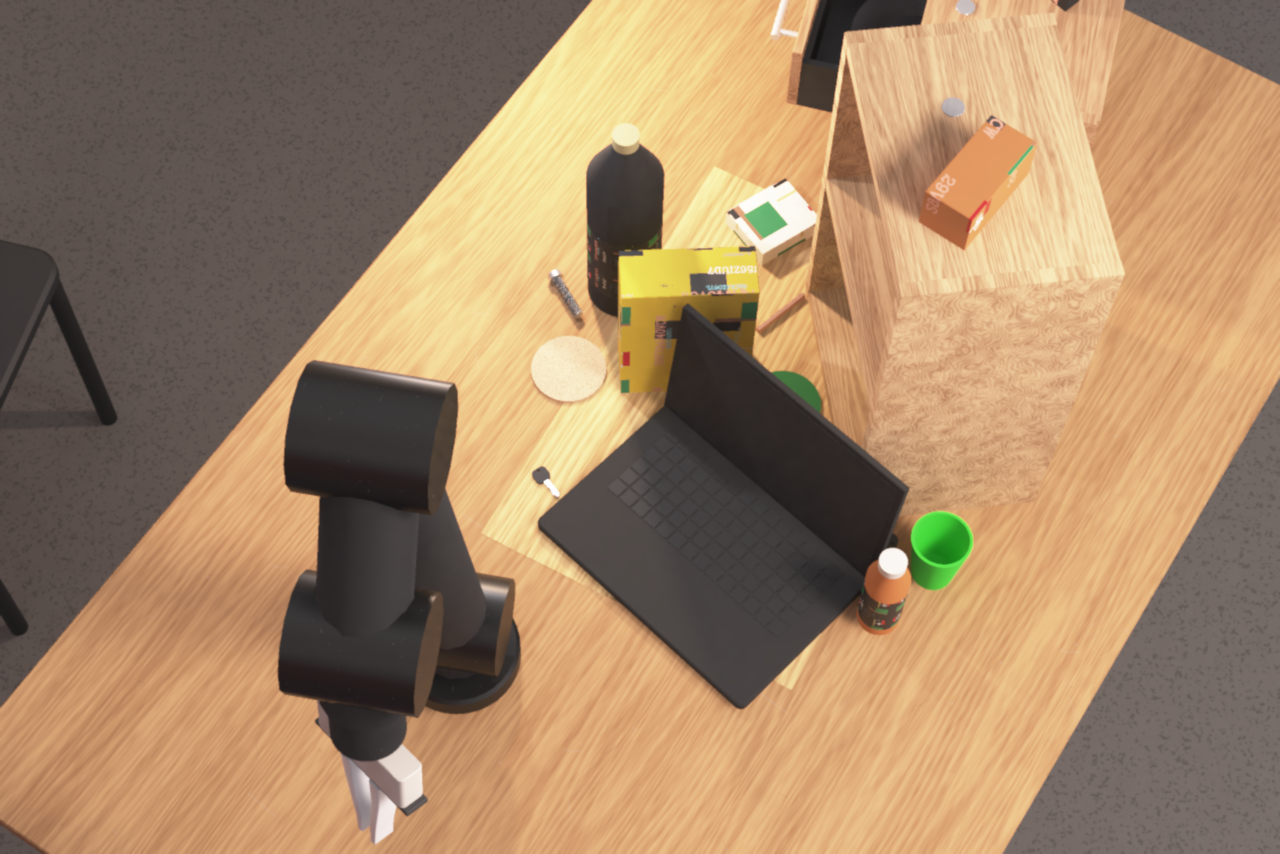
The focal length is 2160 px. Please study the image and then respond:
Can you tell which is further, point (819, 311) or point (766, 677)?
point (819, 311)

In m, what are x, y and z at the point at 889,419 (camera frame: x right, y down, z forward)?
(0.260, -0.008, 2.256)

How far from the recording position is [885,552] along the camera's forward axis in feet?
7.52

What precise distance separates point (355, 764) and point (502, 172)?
97.7 centimetres

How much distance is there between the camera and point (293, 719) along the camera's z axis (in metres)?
2.35

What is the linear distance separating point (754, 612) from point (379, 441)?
0.85 m

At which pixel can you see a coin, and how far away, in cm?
(953,107), 213.9 cm

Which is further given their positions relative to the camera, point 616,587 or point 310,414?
point 616,587

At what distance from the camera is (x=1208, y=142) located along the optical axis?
107.30 inches

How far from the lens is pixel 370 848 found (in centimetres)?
228.2

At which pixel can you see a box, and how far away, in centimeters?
(665, 297), 235.8 centimeters

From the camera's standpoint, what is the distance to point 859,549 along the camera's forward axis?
7.856 ft

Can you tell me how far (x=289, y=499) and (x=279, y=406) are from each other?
123 mm

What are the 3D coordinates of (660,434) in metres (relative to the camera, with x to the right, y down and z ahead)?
(0.024, 0.009, 2.505)

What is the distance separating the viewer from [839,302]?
8.493 feet

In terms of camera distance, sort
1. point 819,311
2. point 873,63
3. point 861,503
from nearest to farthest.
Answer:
1. point 873,63
2. point 861,503
3. point 819,311

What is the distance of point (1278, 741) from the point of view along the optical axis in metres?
3.28

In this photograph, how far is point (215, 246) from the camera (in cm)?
367.5

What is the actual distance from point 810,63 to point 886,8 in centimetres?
18.3
